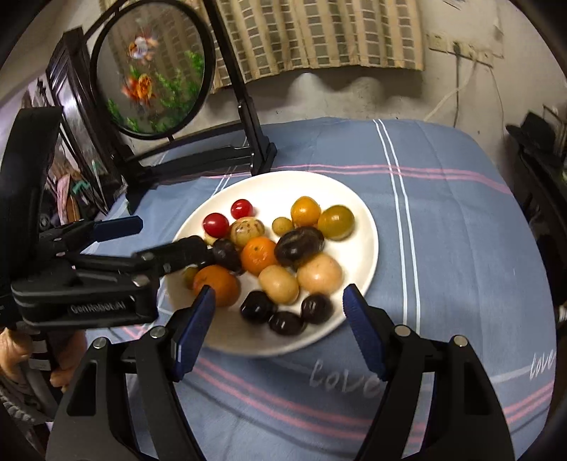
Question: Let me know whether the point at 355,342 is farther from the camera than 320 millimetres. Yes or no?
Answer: No.

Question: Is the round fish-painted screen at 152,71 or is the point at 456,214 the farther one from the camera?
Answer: The round fish-painted screen at 152,71.

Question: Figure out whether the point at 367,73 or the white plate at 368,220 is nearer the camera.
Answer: The white plate at 368,220.

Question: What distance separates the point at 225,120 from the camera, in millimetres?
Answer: 996 millimetres.

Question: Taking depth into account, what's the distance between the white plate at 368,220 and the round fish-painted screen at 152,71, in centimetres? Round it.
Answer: 41 centimetres.

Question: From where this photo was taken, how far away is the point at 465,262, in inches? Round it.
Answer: 7 inches.

